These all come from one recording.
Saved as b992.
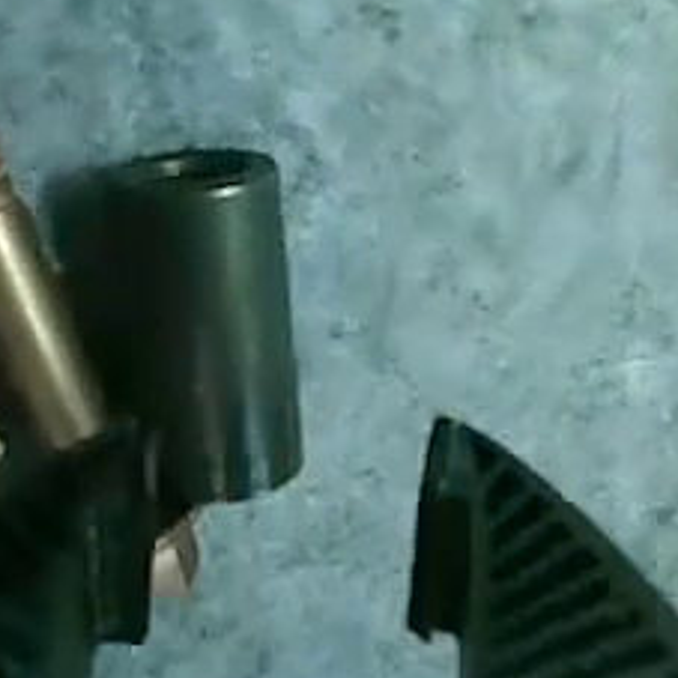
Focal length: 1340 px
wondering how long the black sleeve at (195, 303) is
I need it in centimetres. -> 3.6 cm, roughly.
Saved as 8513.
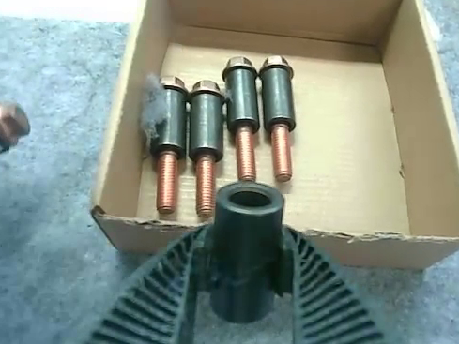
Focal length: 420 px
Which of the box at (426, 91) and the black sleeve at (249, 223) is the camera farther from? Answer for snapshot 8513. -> The box.
